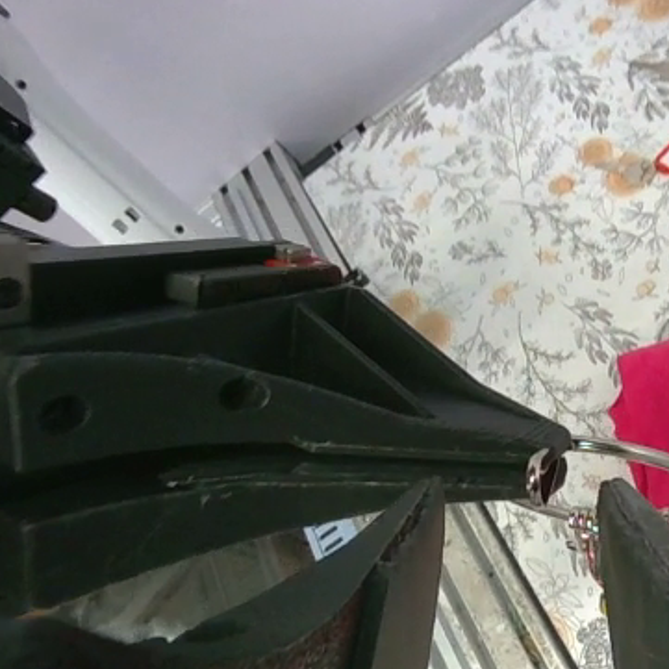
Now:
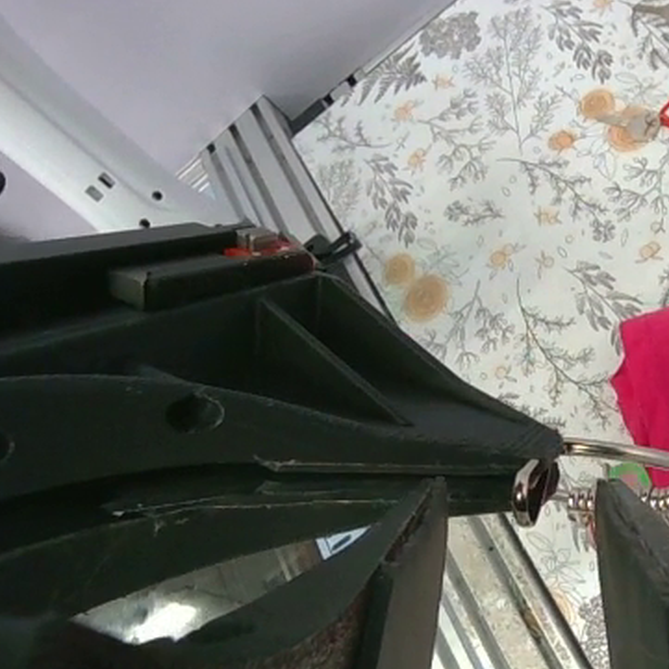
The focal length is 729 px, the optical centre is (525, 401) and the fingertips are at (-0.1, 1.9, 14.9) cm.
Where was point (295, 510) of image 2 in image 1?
[327, 490]
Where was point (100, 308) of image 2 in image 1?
[159, 305]
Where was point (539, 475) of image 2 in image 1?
[549, 464]
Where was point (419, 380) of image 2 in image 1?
[438, 381]
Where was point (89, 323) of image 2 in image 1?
[153, 314]
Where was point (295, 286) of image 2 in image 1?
[327, 295]
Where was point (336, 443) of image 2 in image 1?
[367, 428]
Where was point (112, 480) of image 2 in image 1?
[169, 452]
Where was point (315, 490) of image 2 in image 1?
[346, 471]
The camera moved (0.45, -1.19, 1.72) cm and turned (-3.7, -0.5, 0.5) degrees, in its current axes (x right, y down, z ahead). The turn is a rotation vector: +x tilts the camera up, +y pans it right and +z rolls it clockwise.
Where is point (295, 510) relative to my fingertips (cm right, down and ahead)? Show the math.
In image 1: (327, 490)
Lens distortion: small
Without the rotation = (327, 490) rotated by (3.7, 0.5, -0.5) degrees = (336, 444)
Disparity in y = 444 − 510 = -66 px
Pixels from centre = 444 − 401 = 43 px
Depth = (focal length × move down − pixels from centre × move ahead) / disparity = (729 × (-1.19) − 43 × 1.72) / (-66) = (-867.51 − 73.96) / (-66) = -941.47 / (-66) = 14.3 cm
Right of the camera = (x − centre x) × depth / focal length = (295 − 525) × 14.3 / 729 = -4.5 cm
Down from the camera = (y − centre y) × depth / focal length = (510 − 401) × 14.3 / 729 = 2.1 cm
Offset = (right, down, depth) − fingertips = (-4.5, 2.1, 14.3) − (-0.1, 1.9, 14.9) = (-4.4, 0.2, -0.6) cm
Between the fingers? maybe
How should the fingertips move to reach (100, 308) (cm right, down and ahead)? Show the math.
In image 1: (159, 305)
Lens distortion: small
Without the rotation = (159, 305) rotated by (3.7, 0.5, -0.5) degrees = (162, 260)
Disparity in x = 162 − 100 = 62 px
Pixels from centre = 162 − 525 = -363 px
Depth = (focal length × move right − pixels from centre × move ahead) / disparity = (729 × 0.45 − (-363) × 1.72) / 62 = (328.05 − (-624.36)) / 62 = 952.41 / 62 = 15.4 cm
Right of the camera = (x − centre x) × depth / focal length = (100 − 525) × 15.4 / 729 = -9.0 cm
Down from the camera = (y − centre y) × depth / focal length = (308 − 401) × 15.4 / 729 = -2.0 cm
Offset = (right, down, depth) − fingertips = (-9.0, -2.0, 15.4) − (-0.1, 1.9, 14.9) = (-8.9, -3.9, 0.5) cm
Between the fingers? no
